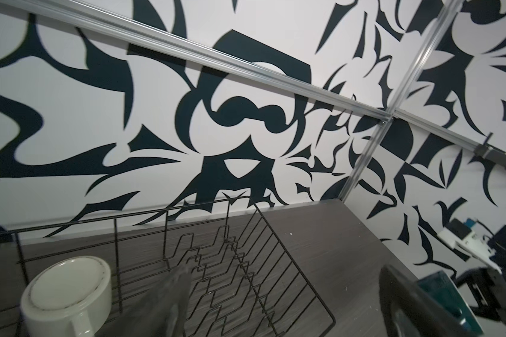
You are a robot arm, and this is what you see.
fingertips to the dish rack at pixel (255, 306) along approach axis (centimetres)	19.7
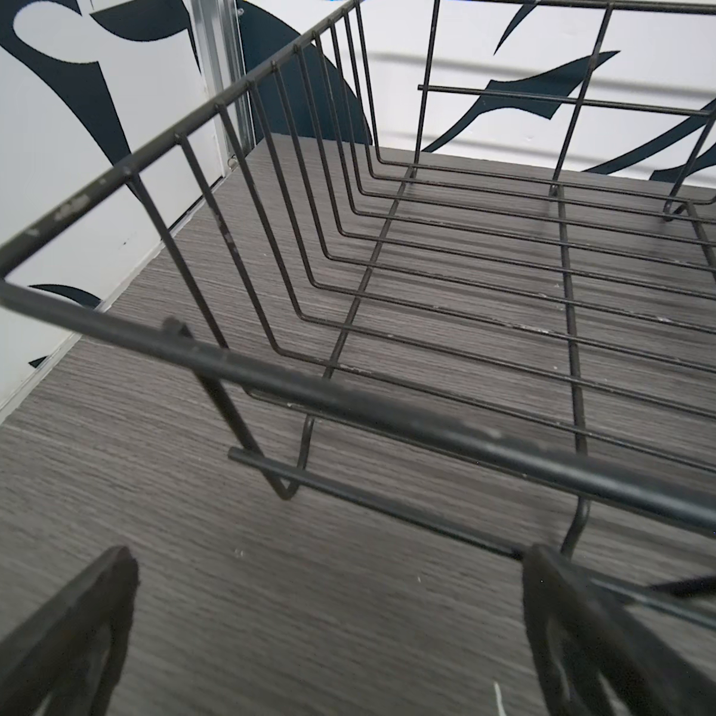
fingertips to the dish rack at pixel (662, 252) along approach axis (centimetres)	21.3
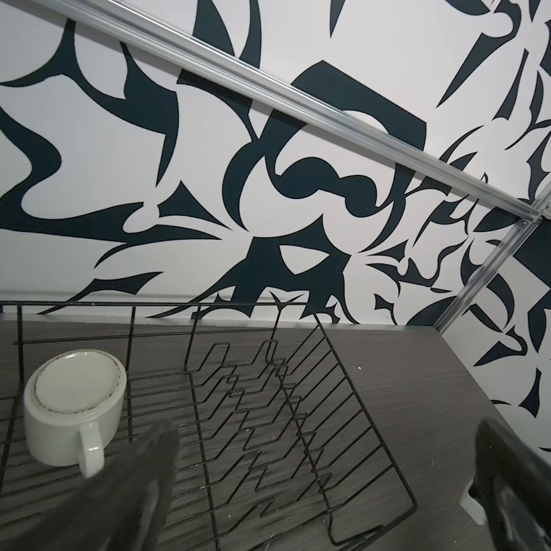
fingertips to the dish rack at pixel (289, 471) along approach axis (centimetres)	21.0
